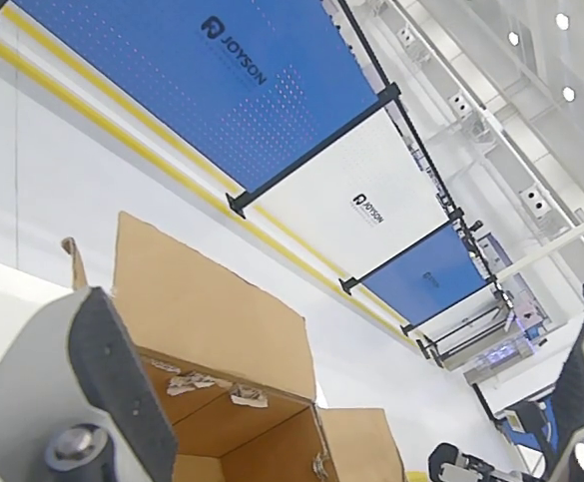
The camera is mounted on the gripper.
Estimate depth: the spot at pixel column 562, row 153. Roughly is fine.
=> 23 feet
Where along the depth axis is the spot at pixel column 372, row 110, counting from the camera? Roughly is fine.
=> 9 feet
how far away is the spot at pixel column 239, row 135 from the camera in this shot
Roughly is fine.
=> 9 feet
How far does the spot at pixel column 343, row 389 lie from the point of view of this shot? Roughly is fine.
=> 9 feet
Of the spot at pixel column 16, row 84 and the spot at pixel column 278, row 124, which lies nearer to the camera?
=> The spot at pixel column 16, row 84
